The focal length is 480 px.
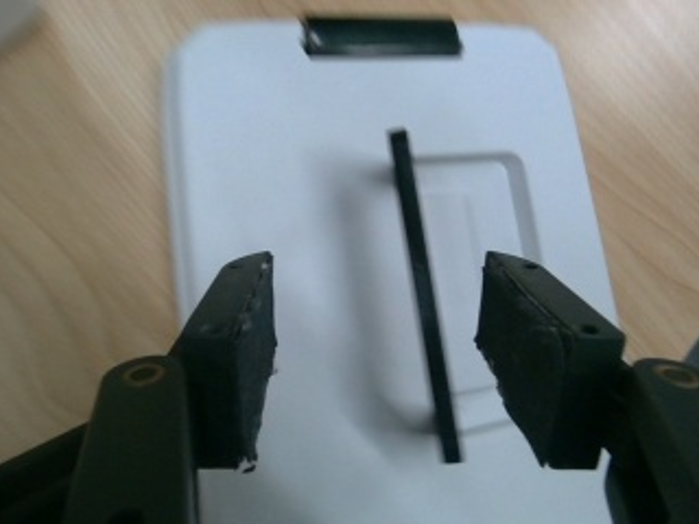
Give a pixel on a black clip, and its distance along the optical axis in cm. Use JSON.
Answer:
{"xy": [378, 36], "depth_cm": 19.9}

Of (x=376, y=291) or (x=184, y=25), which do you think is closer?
(x=376, y=291)

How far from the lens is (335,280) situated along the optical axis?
17.9 cm

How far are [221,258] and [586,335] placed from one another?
0.13 m

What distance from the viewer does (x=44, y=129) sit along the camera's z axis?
18.6 cm

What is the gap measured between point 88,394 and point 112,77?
5.07 inches

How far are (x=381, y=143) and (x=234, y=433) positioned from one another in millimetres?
143

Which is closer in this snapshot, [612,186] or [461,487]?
[461,487]

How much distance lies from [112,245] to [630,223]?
250 millimetres

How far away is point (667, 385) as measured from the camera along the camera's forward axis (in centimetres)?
6.5

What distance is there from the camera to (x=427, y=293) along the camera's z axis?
0.16m

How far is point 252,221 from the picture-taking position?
0.572 ft

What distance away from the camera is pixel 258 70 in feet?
0.60

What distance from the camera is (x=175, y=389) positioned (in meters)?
0.06

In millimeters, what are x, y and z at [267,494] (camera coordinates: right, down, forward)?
(-28, 80, 161)

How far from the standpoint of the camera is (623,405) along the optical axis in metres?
0.07

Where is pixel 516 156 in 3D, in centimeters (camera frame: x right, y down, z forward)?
(7.3, -4.6, 20.8)

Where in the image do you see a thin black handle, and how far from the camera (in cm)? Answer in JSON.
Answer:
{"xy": [420, 287], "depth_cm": 15.6}

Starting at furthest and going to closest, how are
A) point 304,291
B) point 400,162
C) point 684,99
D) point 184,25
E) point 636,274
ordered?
point 684,99 → point 636,274 → point 184,25 → point 304,291 → point 400,162
